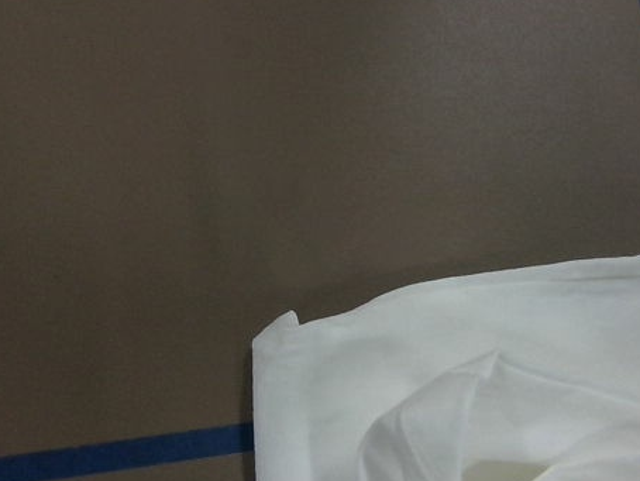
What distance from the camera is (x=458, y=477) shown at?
0.219 meters

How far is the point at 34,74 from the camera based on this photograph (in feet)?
0.857

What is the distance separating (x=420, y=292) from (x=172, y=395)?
9.8cm

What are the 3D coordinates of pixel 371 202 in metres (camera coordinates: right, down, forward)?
(0.021, -0.015, 0.261)

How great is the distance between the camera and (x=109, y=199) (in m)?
0.254

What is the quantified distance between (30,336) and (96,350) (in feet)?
0.078

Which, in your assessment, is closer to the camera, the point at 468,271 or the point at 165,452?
the point at 165,452

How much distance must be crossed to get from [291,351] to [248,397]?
0.023m

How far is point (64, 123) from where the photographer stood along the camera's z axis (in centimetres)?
25.8

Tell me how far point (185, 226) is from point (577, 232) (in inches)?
6.22

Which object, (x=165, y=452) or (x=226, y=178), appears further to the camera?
(x=226, y=178)

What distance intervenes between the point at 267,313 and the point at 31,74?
0.427 ft

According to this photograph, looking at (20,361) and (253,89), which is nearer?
(20,361)

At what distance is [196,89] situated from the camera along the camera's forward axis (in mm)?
265

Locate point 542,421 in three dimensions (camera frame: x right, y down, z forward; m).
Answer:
(0.080, 0.065, 0.233)

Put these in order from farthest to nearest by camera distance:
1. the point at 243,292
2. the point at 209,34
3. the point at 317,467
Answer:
the point at 209,34
the point at 243,292
the point at 317,467

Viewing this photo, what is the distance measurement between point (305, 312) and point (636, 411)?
12.8cm

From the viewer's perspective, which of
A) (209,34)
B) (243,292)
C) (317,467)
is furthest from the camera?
(209,34)

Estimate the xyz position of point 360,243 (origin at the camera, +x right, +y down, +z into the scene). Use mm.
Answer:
(16, 1, 257)

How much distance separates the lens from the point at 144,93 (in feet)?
0.862

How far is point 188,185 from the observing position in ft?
0.842

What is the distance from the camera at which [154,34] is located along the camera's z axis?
26.8 cm

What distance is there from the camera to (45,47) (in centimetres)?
26.3
